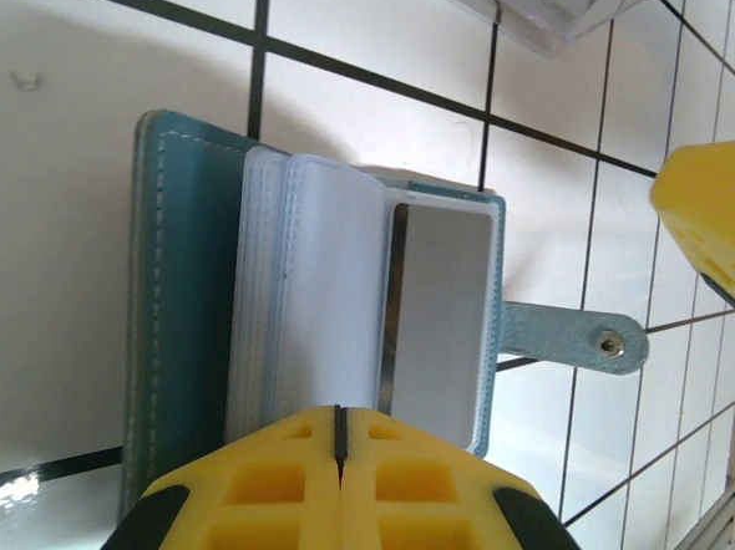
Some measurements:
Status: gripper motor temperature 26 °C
sideways + vertical offset from gripper axis to the holder near (181, 327)
=> 2.5 cm to the left, then 2.8 cm up
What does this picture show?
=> It shows a yellow gripper near an open teal card holder with plastic sleeves, lying on a white tiled surface.
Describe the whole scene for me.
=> An open teal card holder with clear plastic sleeves and a snap strap lies on a white tiled surface with dark grout lines. A grey card sits in one of the sleeves. Yellow gripper parts show at the bottom and right edges, and part of a clear plastic object is visible at the top.
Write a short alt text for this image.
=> Open teal card holder on white tiles
which way to nudge the arm for the strap near (581, 341), left or right
=> right
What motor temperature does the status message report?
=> 26 °C
How big is the sideways gap from the hand to the grey card near (436, 314), and which way?
=> 3.1 cm to the right
